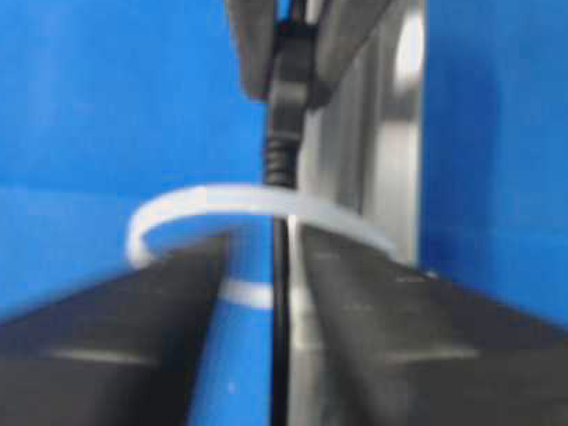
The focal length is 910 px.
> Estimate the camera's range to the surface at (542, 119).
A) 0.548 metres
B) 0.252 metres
B)
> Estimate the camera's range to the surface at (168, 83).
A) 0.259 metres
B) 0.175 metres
A)
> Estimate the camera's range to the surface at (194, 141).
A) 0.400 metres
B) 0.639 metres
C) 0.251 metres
C)
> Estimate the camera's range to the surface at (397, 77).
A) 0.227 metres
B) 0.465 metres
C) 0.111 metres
A)
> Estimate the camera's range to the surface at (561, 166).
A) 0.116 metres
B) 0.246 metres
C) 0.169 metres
B)
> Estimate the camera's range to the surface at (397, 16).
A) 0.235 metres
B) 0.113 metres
A)
